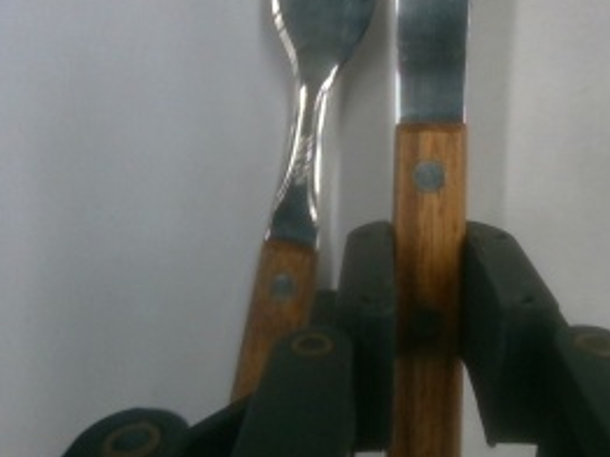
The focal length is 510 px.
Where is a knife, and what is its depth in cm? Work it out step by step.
Position in the image: (429, 218)
Endpoints: (395, 227), (465, 229)
Apparent size = sqrt((465 - 395)^2 + (229 - 227)^2) = 70 px
Real size: about 1.3 cm
Depth = focal length * real size / apparent size = 510 * 1.3 / 70 = 9.5 cm
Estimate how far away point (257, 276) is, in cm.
10.0
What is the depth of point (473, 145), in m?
0.131
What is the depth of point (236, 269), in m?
0.127
